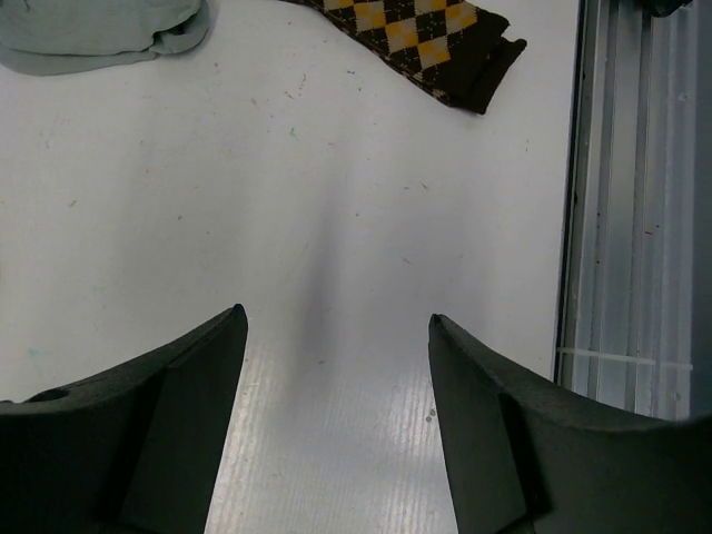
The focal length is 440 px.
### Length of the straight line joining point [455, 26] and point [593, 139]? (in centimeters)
Estimated: 14.2 cm.

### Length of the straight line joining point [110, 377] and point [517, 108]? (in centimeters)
Estimated: 34.7 cm.

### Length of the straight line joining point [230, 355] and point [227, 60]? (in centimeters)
Estimated: 27.8 cm.

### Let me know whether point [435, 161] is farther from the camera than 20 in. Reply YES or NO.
NO

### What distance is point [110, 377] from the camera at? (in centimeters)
Around 8.6 cm.

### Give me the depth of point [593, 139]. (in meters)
Looks like 0.344 m.

